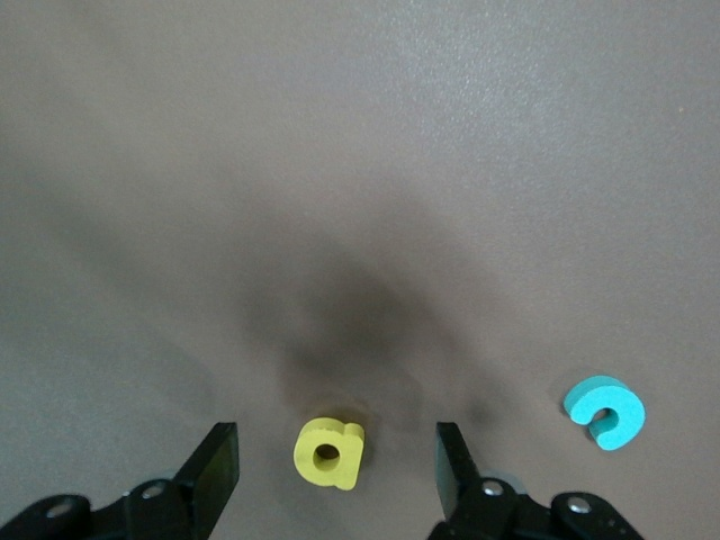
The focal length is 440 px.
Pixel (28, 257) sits 15.6 centimetres from the camera.
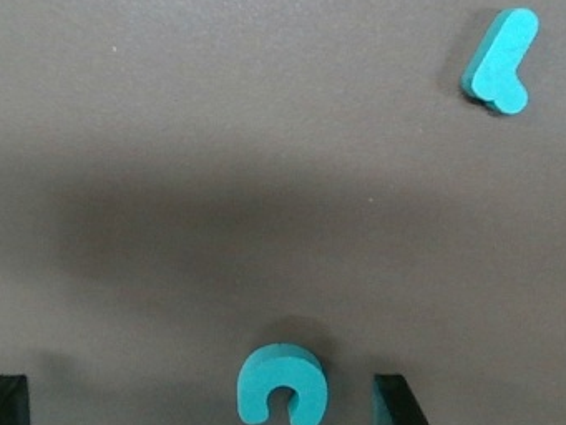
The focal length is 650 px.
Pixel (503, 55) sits 16.5 centimetres from the camera.
